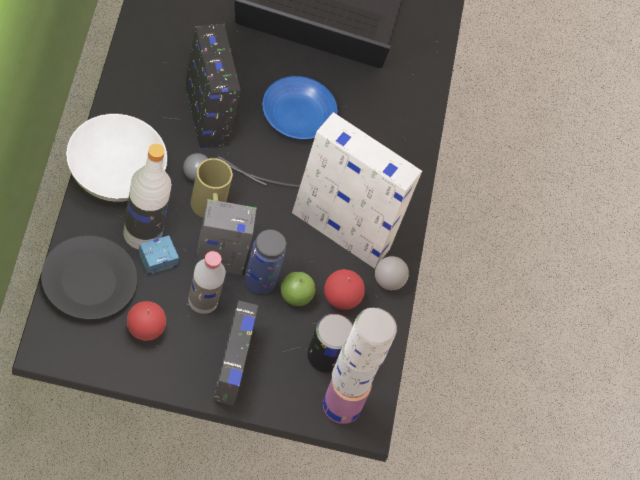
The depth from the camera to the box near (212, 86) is 335 centimeters.
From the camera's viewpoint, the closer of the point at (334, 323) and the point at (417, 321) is the point at (334, 323).
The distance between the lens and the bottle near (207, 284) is 323 centimeters.
